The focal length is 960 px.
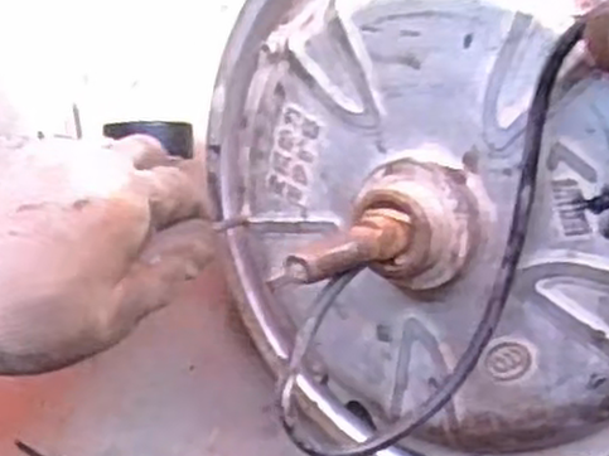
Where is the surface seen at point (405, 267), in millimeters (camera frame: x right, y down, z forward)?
(36, 15, 357)

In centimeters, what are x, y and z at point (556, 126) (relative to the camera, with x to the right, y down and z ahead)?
(8.4, -3.4, 33.7)

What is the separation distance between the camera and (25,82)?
51.3cm

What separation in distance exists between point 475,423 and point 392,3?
0.165 meters

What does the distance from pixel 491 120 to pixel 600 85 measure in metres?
0.040

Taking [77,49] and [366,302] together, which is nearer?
[366,302]

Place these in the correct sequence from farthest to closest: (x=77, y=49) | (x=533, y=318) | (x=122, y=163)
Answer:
(x=77, y=49) → (x=122, y=163) → (x=533, y=318)

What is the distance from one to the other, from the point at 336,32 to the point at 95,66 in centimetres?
17.9

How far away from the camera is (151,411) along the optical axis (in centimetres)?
52.0

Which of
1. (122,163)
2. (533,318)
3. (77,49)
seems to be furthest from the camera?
(77,49)

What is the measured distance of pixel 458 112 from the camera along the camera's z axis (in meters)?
0.359

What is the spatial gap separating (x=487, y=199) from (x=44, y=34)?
274 mm

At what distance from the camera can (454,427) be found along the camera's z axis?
38.9 cm

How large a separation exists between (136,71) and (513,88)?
0.235 metres

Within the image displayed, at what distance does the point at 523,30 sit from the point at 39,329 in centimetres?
20.7

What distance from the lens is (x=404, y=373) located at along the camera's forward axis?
0.400m

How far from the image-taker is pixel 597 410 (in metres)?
0.356

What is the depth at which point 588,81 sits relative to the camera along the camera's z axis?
1.079 ft

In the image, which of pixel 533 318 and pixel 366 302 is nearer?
pixel 533 318

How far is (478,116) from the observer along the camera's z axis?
13.94 inches

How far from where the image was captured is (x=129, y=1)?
0.509 meters

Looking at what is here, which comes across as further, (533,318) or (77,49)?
(77,49)

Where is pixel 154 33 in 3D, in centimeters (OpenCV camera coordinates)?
(-8.1, -10.4, 51.0)
